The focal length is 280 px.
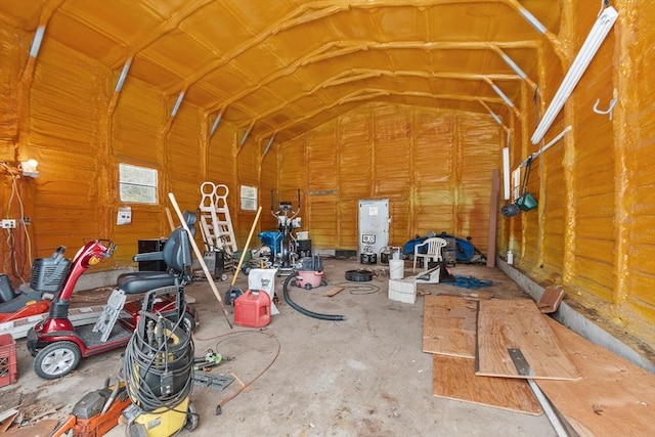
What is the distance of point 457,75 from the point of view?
5906mm

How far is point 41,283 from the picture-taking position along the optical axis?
227 cm

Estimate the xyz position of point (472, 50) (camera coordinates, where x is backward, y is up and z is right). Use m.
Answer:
(-5.07, 3.04, 2.62)

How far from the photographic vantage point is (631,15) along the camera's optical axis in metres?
2.29

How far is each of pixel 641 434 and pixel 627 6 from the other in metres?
3.13

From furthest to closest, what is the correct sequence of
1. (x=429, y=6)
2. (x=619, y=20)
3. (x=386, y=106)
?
(x=386, y=106), (x=429, y=6), (x=619, y=20)

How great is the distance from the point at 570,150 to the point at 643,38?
1.35 meters

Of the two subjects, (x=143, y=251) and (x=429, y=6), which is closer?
(x=429, y=6)

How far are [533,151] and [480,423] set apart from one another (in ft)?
16.1

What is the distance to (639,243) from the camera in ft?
7.24

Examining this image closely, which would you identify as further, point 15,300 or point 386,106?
point 386,106

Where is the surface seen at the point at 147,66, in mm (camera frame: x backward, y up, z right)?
(-5141, 2802, -3301)

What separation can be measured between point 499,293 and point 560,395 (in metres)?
3.01

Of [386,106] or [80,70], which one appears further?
[386,106]

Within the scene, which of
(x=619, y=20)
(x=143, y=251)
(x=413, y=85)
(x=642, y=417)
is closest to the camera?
(x=642, y=417)

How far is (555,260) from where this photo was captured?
3863mm

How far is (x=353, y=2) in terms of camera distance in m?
4.39

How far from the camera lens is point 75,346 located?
2.22 m

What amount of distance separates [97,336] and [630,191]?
4741mm

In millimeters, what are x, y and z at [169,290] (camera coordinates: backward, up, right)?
(-1763, -451, -996)

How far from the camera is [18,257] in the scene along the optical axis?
155 inches

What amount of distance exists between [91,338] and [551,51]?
21.3 ft

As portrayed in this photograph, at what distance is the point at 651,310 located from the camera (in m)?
2.09
